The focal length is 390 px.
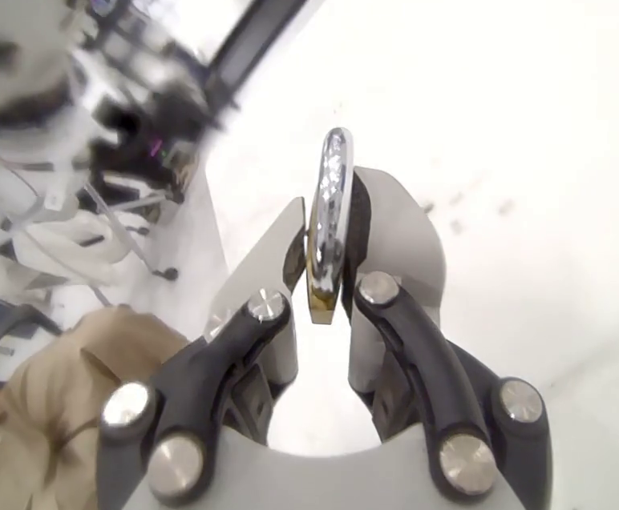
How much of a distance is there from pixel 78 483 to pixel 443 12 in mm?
888

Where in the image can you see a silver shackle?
(333,184)

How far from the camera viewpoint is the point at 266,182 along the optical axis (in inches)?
14.52

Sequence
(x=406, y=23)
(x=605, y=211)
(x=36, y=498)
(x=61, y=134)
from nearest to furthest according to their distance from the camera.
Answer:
(x=605, y=211)
(x=61, y=134)
(x=406, y=23)
(x=36, y=498)

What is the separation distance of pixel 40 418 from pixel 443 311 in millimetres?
894

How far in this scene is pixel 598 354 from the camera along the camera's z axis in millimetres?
147

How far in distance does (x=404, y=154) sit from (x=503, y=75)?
0.077 metres

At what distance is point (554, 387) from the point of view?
15.7 centimetres

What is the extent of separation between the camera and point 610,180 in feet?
0.513

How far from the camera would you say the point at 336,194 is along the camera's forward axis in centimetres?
10.8

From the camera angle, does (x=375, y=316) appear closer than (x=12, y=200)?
Yes

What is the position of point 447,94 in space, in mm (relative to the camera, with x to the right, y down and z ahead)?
(91, -106, 238)

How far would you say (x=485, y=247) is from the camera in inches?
7.58

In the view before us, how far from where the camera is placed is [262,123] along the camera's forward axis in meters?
0.416

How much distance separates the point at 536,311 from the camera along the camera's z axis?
0.168 m

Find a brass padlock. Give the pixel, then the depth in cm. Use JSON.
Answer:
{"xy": [320, 290], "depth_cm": 10.6}

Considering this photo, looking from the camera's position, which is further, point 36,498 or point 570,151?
point 36,498

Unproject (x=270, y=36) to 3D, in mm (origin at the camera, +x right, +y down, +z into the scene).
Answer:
(-101, -557, 920)

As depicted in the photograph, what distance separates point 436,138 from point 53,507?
2.845ft
